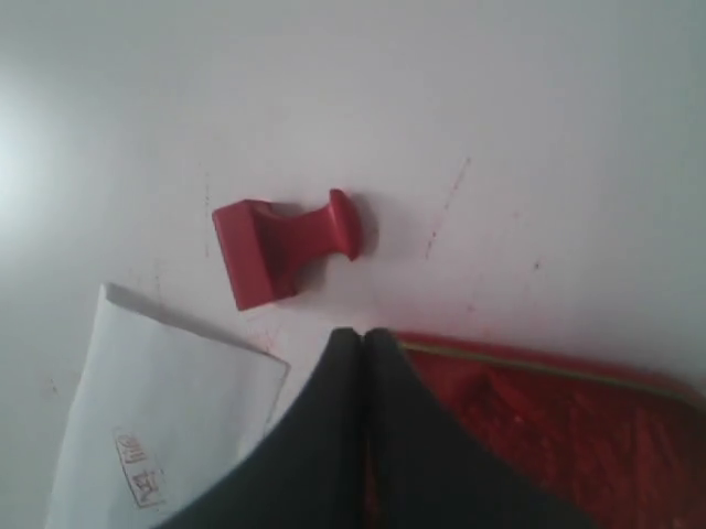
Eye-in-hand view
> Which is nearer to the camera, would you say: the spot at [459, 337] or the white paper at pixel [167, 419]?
the spot at [459, 337]
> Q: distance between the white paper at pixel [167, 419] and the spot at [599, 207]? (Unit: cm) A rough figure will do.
20 centimetres
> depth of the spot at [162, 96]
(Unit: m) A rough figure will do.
0.24 metres
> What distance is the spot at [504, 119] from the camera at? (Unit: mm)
187 millimetres
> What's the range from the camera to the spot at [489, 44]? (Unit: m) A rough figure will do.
0.19 metres
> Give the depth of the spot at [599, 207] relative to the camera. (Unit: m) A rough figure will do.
0.18 metres
